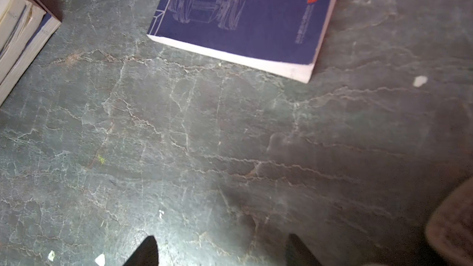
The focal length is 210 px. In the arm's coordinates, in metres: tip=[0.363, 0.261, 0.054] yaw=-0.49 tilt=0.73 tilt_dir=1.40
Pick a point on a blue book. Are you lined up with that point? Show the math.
Blue book: at (245, 6)
Where the gripper would land if it went straight down: (238, 230)
Offset right in the image ≈ 0.010 m
Offset up in the image ≈ 0.140 m
Image right, in the arm's axes = (cos(yaw), sin(yaw)) = (cos(-0.49), sin(-0.49)) = (0.882, -0.471)
Image up, in the arm's axes = (-sin(yaw), cos(yaw)) = (0.471, 0.882)
Move = offset right * image right + offset up * image up = 0.010 * (0.882, -0.471) + 0.140 * (0.471, 0.882) = (0.075, 0.119) m
New position = tip + move = (0.363, 0.261) + (0.075, 0.119) = (0.438, 0.380) m
Distance to move = sqrt(0.075^2 + 0.119^2) = 0.141 m
Lined up (within 0.02 m)? 0.141 >= 0.02, so no
